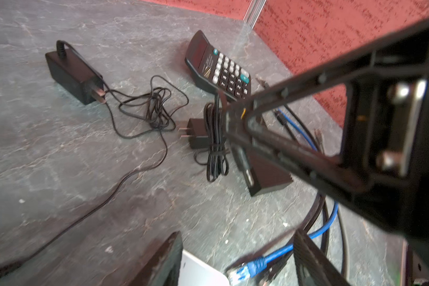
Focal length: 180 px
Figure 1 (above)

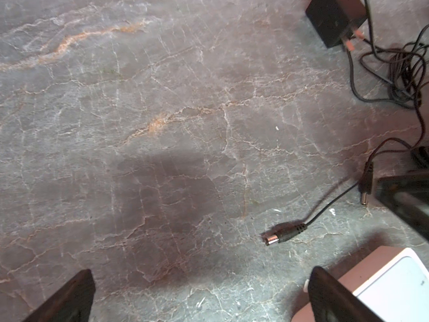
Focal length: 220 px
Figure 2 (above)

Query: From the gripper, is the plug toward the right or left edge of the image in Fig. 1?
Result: Left
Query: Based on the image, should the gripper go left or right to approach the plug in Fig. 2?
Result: Right
